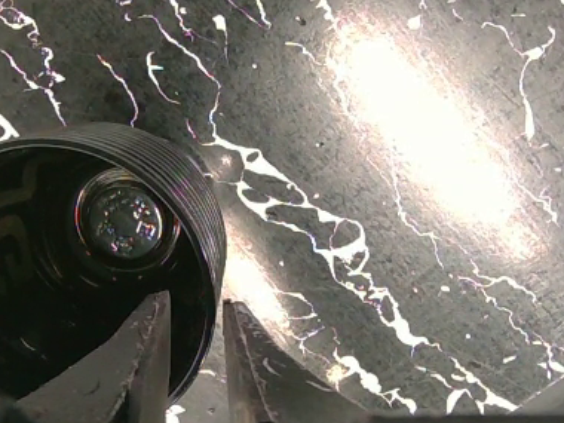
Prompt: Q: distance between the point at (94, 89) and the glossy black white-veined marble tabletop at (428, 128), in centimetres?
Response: approx 16.5 centimetres

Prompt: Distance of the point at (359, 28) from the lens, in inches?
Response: Maybe 11.1 inches.

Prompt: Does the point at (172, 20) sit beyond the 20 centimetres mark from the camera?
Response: yep

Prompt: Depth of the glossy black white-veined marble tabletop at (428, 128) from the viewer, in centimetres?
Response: Estimated at 29.4 centimetres.

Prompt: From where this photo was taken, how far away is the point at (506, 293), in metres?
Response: 0.314 metres from the camera.

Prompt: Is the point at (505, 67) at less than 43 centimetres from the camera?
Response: yep

